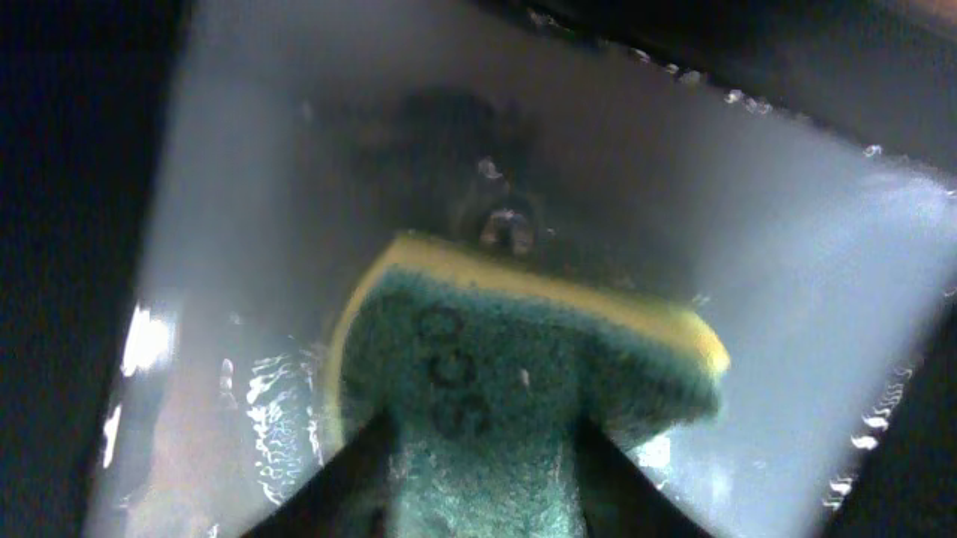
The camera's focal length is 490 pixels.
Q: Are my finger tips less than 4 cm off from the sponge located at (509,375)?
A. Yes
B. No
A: A
